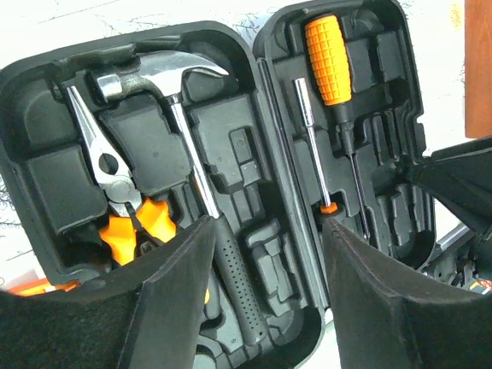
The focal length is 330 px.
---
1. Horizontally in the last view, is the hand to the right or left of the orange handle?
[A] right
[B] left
[B] left
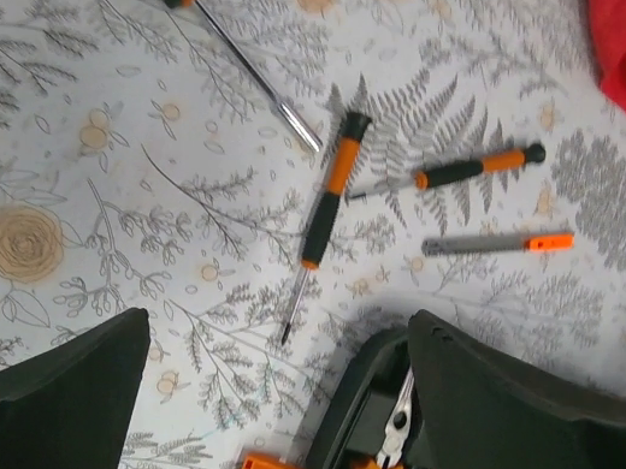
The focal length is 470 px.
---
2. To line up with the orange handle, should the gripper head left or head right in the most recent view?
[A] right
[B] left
[A] right
